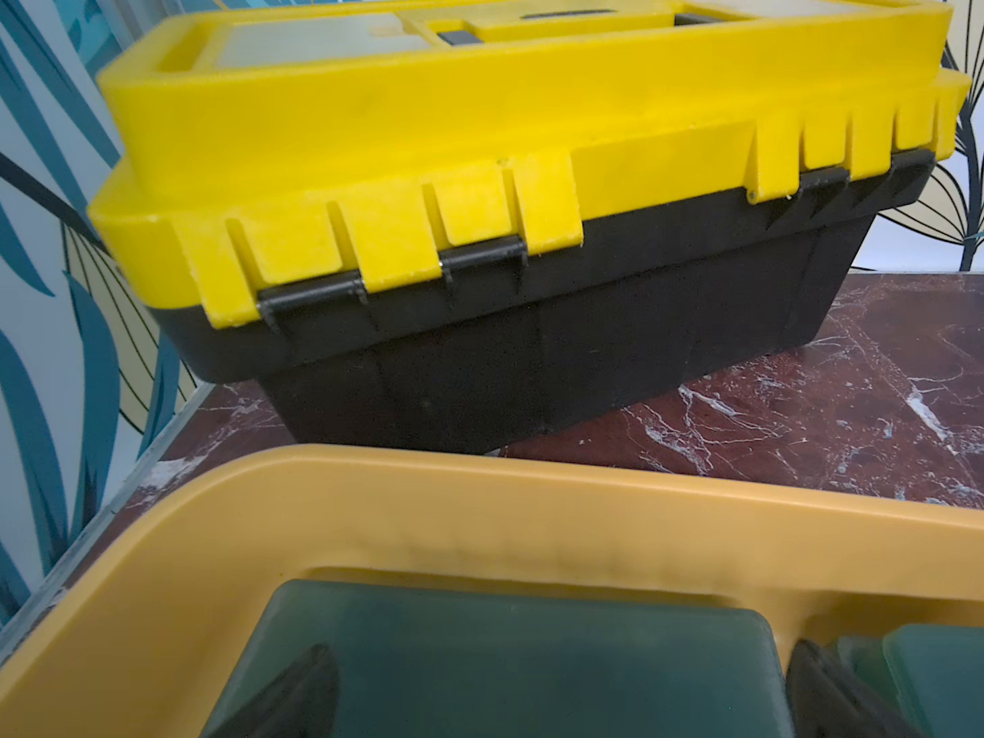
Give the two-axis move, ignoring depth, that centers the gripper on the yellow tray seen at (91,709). Jog 14.4 centimeters left and 5.3 centimeters down.
